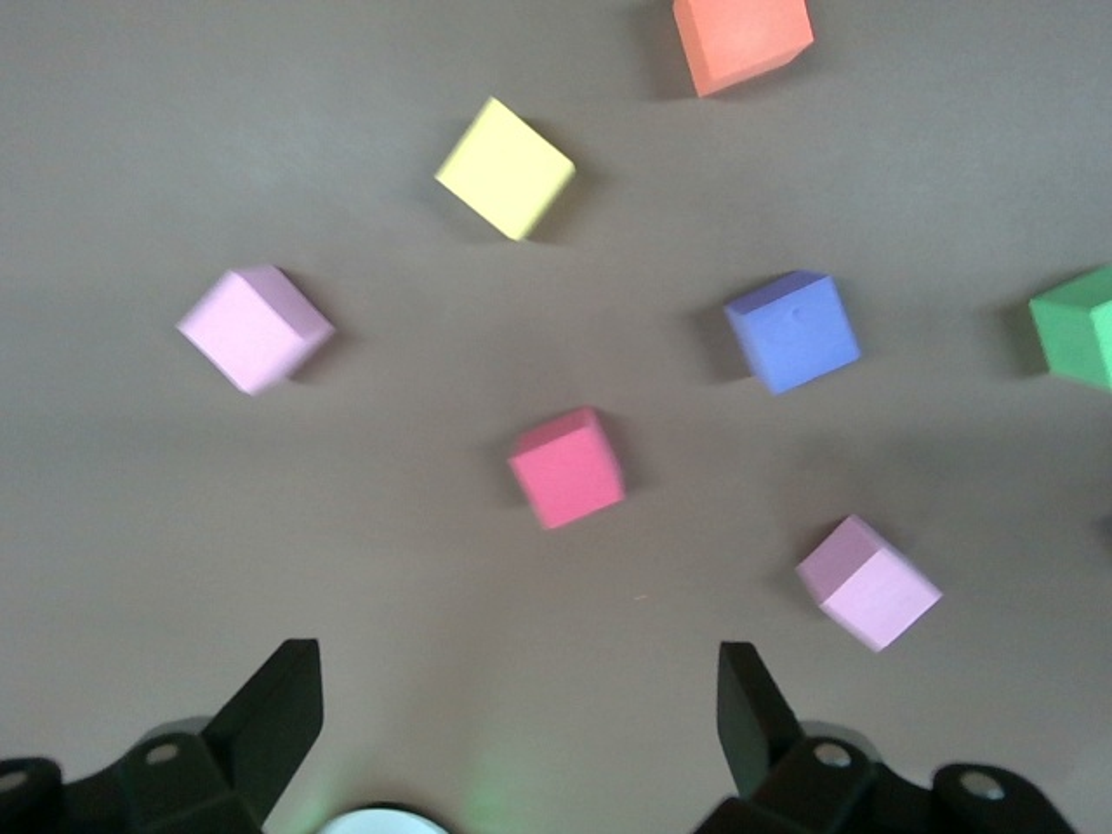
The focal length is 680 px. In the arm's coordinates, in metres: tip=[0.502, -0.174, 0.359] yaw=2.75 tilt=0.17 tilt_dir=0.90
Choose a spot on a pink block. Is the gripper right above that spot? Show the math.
Pink block: pixel (252, 322)
Going straight down, the gripper lands at: (570, 385)
Gap right in the image ≈ -0.214 m
Gap up in the image ≈ 0.059 m
Image right, in the arm's axes = (cos(yaw), sin(yaw)) = (cos(2.75), sin(2.75)) = (-0.924, 0.382)
Image up, in the arm's axes = (-sin(yaw), cos(yaw)) = (-0.382, -0.924)
Move = gap right × image right + gap up × image up = -0.214 × (-0.924, 0.382) + 0.059 × (-0.382, -0.924) = (0.175, -0.136) m
Target = tip + move = (0.502, -0.174) + (0.175, -0.136) = (0.677, -0.310) m
Distance to move = √(0.175² + (-0.136)²) = 0.222 m
Lined up (within 0.02 m)? 0.222 ≥ 0.02, so no
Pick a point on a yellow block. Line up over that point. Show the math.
Yellow block: pixel (504, 169)
Going straight down, the gripper lands at: (570, 385)
Gap right in the image ≈ -0.035 m
Gap up in the image ≈ 0.150 m
Image right, in the arm's axes = (cos(yaw), sin(yaw)) = (cos(2.75), sin(2.75)) = (-0.924, 0.382)
Image up, in the arm's axes = (-sin(yaw), cos(yaw)) = (-0.382, -0.924)
Move = gap right × image right + gap up × image up = -0.035 × (-0.924, 0.382) + 0.150 × (-0.382, -0.924) = (-0.025, -0.152) m
Target = tip + move = (0.502, -0.174) + (-0.025, -0.152) = (0.477, -0.326) m
Distance to move = √((-0.025)² + (-0.152)²) = 0.154 m
Already lined up (within 0.02 m)? 0.154 ≥ 0.02, so no
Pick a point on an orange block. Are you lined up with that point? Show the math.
Orange block: pixel (735, 39)
Going straight down, the gripper lands at: (570, 385)
Gap right in the image ≈ 0.104 m
Gap up in the image ≈ 0.220 m
Image right, in the arm's axes = (cos(yaw), sin(yaw)) = (cos(2.75), sin(2.75)) = (-0.924, 0.382)
Image up, in the arm's axes = (-sin(yaw), cos(yaw)) = (-0.382, -0.924)
Move = gap right × image right + gap up × image up = 0.104 × (-0.924, 0.382) + 0.220 × (-0.382, -0.924) = (-0.180, -0.164) m
Target = tip + move = (0.502, -0.174) + (-0.180, -0.164) = (0.322, -0.338) m
Distance to move = √((-0.180)² + (-0.164)²) = 0.244 m
Lined up (within 0.02 m)? 0.244 ≥ 0.02, so no
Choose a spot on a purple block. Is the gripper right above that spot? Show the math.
Purple block: pixel (855, 574)
Going straight down, the gripper lands at: (570, 385)
Gap right in the image ≈ 0.206 m
Gap up in the image ≈ -0.130 m
Image right, in the arm's axes = (cos(yaw), sin(yaw)) = (cos(2.75), sin(2.75)) = (-0.924, 0.382)
Image up, in the arm's axes = (-sin(yaw), cos(yaw)) = (-0.382, -0.924)
Move = gap right × image right + gap up × image up = 0.206 × (-0.924, 0.382) + (-0.130) × (-0.382, -0.924) = (-0.141, 0.199) m
Target = tip + move = (0.502, -0.174) + (-0.141, 0.199) = (0.361, 0.025) m
Distance to move = √((-0.141)² + 0.199²) = 0.244 m
Lined up (within 0.02 m)? 0.244 ≥ 0.02, so no
